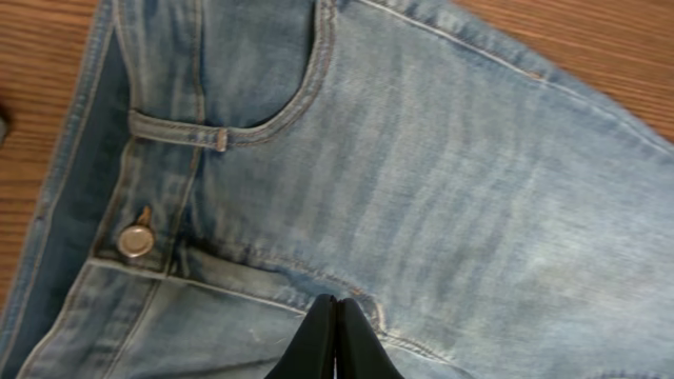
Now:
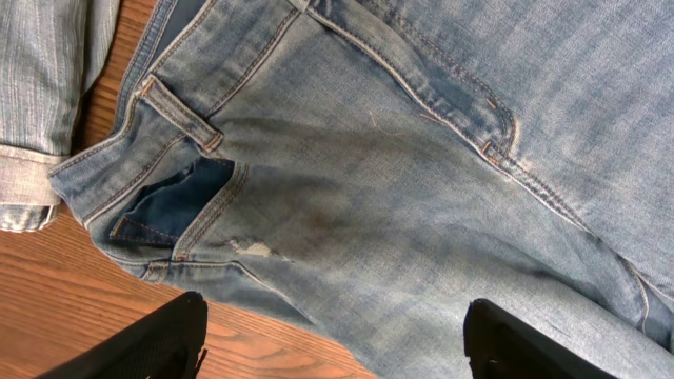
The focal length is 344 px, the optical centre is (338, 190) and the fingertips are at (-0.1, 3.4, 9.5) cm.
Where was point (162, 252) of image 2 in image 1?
out of view
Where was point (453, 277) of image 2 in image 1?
out of view
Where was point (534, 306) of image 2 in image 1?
out of view
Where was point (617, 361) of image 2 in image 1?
out of view
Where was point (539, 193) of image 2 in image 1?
[413, 350]
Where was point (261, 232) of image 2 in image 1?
out of view
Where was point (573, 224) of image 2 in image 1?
[444, 364]
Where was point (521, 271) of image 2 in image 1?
out of view
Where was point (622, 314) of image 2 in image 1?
out of view
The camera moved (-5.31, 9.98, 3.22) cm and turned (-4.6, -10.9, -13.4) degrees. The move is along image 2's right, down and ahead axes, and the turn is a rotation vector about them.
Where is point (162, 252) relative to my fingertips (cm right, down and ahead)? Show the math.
Same point in image 1: out of view, so can't triangulate
Estimated depth ~ 22.7 cm
Right of the camera ~ -11.8 cm
Down from the camera ~ 4.1 cm
From the fingertips = (right, down, depth) - fingertips = (-11.8, 4.1, 22.7) - (-0.1, 3.4, 9.5) = (-11.7, 0.7, 13.2) cm
If I closed now, would that point be between the fingertips? no
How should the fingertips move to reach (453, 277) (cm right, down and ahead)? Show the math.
Same point in image 1: out of view, so can't triangulate
Estimated depth ~ 22.3 cm
Right of the camera = (x - centre x) * depth / focal length = (453 - 338) * 22.3 / 344 = 7.5 cm
Down from the camera = (y - centre y) * depth / focal length = (277 - 190) * 22.3 / 344 = 5.6 cm
From the fingertips = (right, down, depth) - fingertips = (7.5, 5.6, 22.3) - (-0.1, 3.4, 9.5) = (7.6, 2.2, 12.8) cm
If I closed now, would that point be between the fingertips? no
